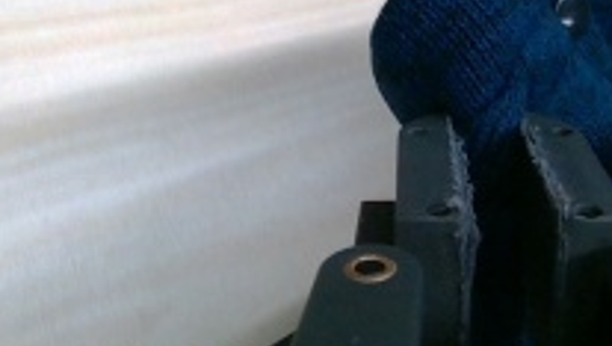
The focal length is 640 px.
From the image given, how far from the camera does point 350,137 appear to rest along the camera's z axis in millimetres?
237

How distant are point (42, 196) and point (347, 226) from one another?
0.089 metres

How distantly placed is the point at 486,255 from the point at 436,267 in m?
0.033

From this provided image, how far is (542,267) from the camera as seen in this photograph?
0.082 m

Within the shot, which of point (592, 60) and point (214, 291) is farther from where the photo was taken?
point (214, 291)

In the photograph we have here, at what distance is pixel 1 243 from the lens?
18.1 centimetres

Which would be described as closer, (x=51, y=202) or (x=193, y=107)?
(x=51, y=202)

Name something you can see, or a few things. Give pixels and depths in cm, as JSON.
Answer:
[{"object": "knit", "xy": [572, 54], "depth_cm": 12.6}]

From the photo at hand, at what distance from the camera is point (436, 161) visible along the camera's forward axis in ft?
0.300

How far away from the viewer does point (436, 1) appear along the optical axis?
108 millimetres

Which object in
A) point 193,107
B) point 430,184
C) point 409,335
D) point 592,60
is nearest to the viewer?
point 409,335

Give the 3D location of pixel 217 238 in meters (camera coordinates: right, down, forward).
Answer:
(-0.025, 0.019, 0.200)

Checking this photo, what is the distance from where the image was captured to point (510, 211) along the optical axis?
10.8 cm

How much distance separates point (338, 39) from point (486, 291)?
16.8cm

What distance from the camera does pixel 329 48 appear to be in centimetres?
25.4

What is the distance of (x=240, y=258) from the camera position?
0.656 ft

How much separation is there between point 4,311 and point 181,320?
4.1 centimetres

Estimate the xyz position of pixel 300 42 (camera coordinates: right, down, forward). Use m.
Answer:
(-0.002, -0.050, 0.250)
